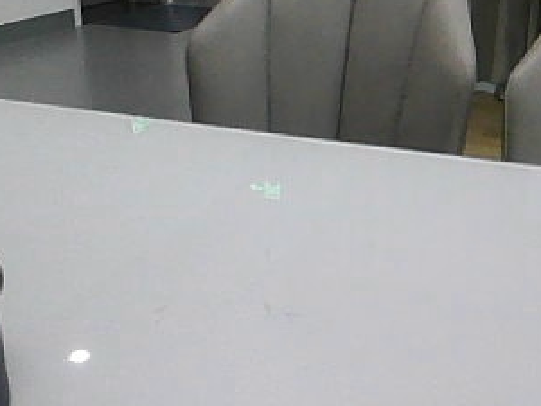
- the spot at pixel [426, 252] distance from lens (centimetres): 71.5
- measured depth of the spot at pixel [117, 123] (centimetres): 106.6
- the spot at pixel [243, 232] / the spot at pixel [117, 123] distance (centimetres): 35.9
